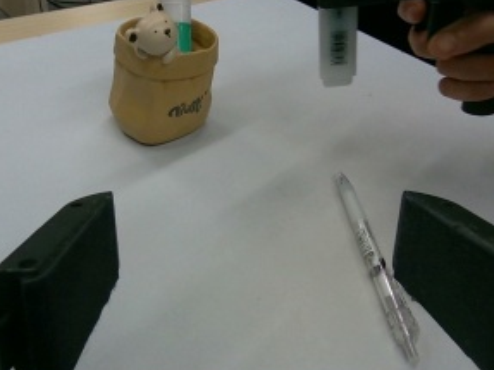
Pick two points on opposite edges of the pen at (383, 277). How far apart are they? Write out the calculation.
Physical span ≈ 14.6 cm
Edge pixels: (342, 173), (416, 360)
Apparent span = √((416 − 342)² + (360 − 173)²) = 201 px
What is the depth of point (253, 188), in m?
0.291
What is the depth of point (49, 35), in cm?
40.5
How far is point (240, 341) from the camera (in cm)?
20.6
